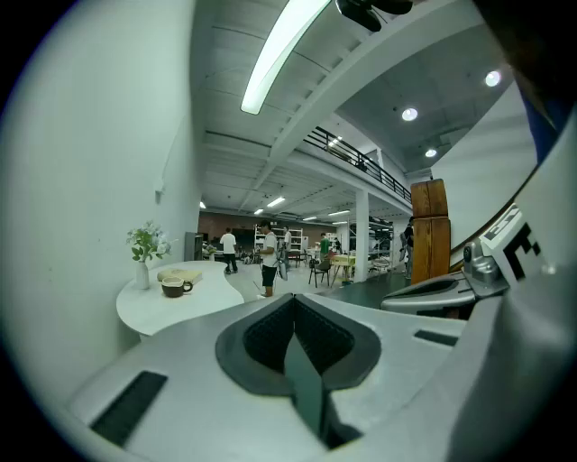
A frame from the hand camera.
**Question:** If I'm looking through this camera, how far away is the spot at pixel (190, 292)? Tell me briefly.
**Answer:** Somewhere near 0.52 metres.

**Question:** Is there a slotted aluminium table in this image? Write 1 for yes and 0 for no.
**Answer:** 0

